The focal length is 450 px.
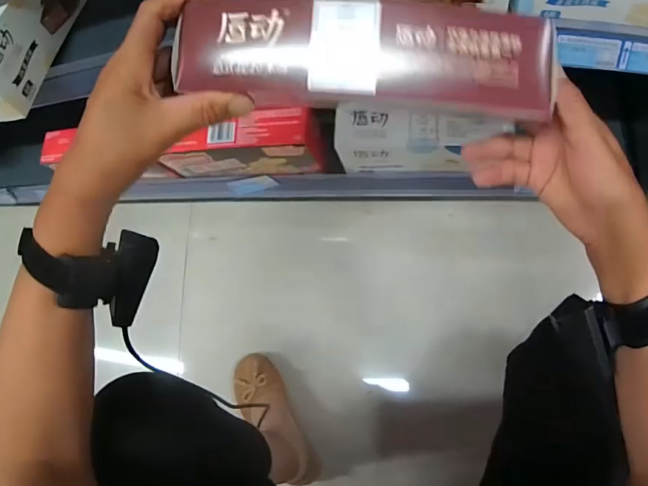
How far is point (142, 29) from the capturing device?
243 mm

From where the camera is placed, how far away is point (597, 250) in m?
0.29

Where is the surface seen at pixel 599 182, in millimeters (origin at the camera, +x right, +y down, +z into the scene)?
(185, -39, 261)

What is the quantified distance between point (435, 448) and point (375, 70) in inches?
27.25

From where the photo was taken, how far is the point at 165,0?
24.0 centimetres

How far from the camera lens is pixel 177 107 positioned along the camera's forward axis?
0.26 m

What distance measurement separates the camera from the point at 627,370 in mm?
289

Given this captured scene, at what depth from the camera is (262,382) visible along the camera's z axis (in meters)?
0.74

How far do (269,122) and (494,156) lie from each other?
0.33m

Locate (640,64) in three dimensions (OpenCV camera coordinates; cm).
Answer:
(32.7, -18.1, 35.8)

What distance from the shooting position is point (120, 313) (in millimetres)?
320

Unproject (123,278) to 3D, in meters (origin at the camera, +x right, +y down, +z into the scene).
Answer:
(-0.144, 0.027, 0.303)

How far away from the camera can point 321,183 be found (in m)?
0.68

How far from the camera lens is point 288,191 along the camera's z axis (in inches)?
27.57

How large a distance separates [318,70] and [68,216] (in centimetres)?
17.8
